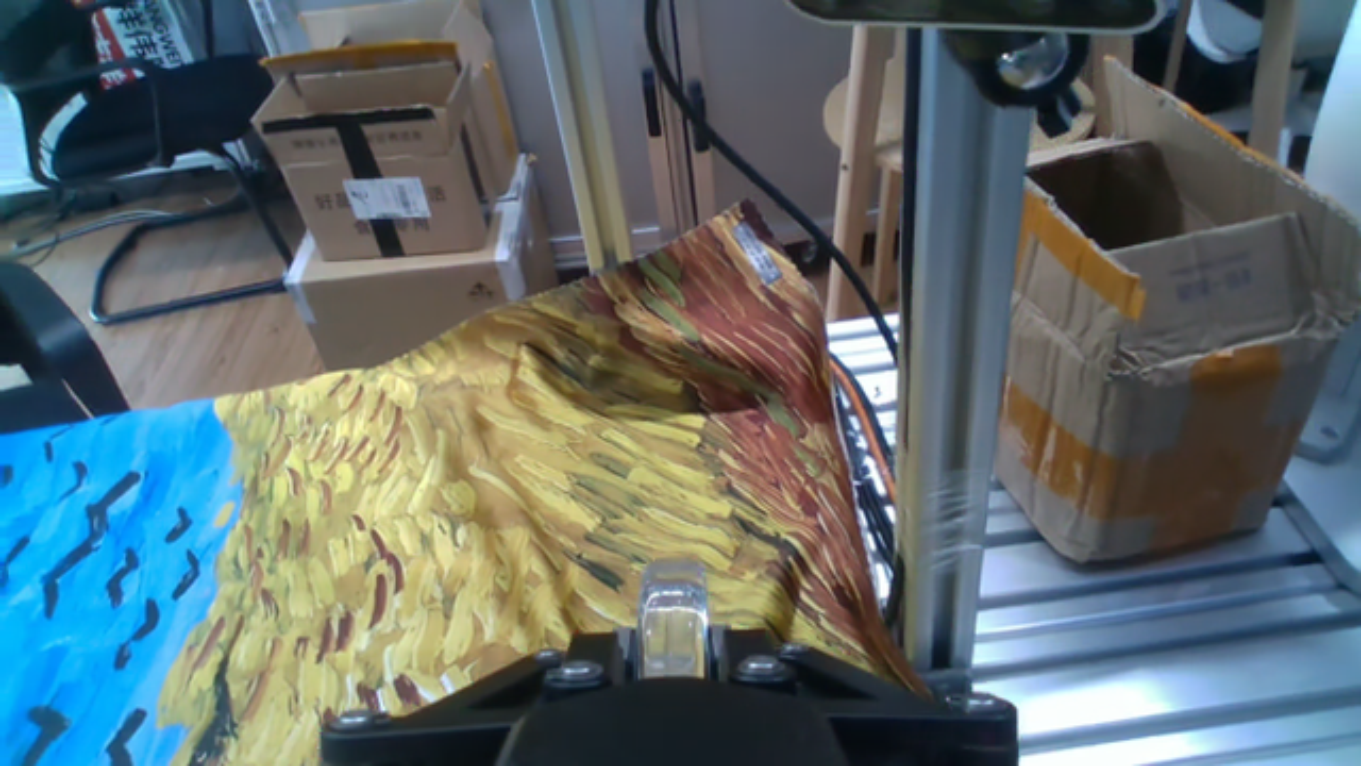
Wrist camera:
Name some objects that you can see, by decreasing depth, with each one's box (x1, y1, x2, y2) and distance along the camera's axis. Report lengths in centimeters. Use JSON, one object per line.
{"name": "black office chair", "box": [0, 0, 291, 323], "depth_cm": 216.1}
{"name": "open cardboard box", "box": [253, 62, 489, 260], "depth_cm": 162.0}
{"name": "wooden stool", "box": [823, 26, 1095, 321], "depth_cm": 133.8}
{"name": "black office chair", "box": [0, 262, 128, 434], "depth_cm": 123.4}
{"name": "painted yellow cloth", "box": [157, 206, 904, 764], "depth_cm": 59.6}
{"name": "open cardboard box", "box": [995, 62, 1361, 562], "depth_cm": 43.9}

